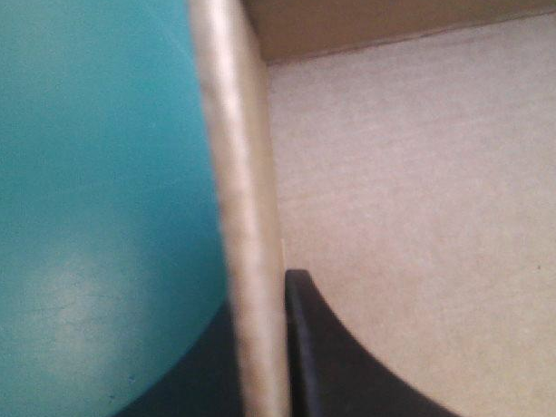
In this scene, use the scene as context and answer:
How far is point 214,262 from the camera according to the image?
234 millimetres

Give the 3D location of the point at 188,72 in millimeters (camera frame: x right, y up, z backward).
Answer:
(-47, 71, -230)

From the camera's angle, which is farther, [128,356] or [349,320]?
[128,356]

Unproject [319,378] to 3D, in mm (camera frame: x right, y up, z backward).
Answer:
(6, -26, -72)

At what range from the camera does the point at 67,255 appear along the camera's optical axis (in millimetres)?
234

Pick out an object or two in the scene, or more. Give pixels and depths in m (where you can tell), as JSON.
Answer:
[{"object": "teal-green table", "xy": [82, 172], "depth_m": 0.233}, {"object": "box", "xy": [245, 172]}]

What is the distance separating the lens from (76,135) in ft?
0.762

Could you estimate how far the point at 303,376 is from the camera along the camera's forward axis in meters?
0.074

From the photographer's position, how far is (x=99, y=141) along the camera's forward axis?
23.2cm

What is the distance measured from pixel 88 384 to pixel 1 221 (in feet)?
0.314

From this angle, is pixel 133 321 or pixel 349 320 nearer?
pixel 349 320

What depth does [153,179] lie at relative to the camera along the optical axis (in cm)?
23.3

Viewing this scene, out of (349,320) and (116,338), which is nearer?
(349,320)

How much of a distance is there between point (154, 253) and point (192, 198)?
0.115 feet

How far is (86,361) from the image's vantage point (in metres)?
0.235

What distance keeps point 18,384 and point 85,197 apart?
102 mm

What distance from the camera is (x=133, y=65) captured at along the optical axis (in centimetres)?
23.1

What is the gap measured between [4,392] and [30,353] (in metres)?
0.024
